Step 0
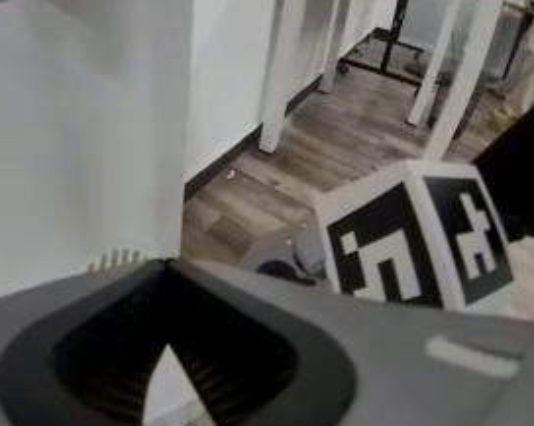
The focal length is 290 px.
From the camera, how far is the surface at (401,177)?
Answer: 5 inches
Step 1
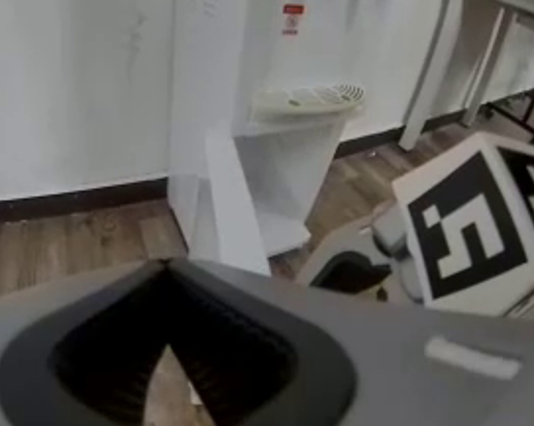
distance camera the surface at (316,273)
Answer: 10 inches
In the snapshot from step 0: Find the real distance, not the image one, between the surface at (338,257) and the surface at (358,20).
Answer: 87 inches
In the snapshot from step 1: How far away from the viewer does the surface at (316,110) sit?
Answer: 16 inches
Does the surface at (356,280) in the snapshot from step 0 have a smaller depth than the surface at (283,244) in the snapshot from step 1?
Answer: Yes
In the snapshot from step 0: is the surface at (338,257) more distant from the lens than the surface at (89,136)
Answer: Yes
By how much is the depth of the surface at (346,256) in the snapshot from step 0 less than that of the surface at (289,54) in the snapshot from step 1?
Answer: 10 inches
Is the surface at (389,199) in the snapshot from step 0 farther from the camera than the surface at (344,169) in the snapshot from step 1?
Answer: No
